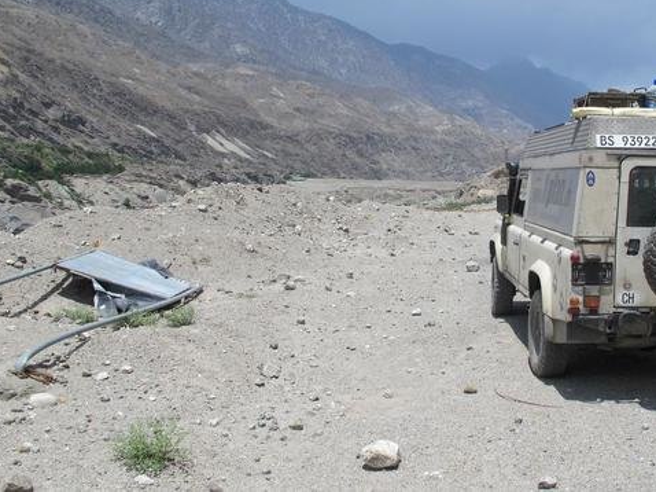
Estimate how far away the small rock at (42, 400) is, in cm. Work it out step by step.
Endpoints: (27, 401), (58, 397)
Actual span ~ 26.9 cm
Span in pixels = sqrt((58 - 27)**2 + (401 - 397)**2) = 31 px
Focal length ~ 790 px
Depth = focal length * actual span / span in pixels = 790 * 26.9 / 31 = 685.5 cm
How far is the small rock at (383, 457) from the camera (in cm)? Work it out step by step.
Endpoints: (360, 455), (401, 455)
Actual span ~ 31.2 cm
Span in pixels = 401 - 360 = 41 px
Depth = focal length * actual span / span in pixels = 790 * 31.2 / 41 = 601.2 cm
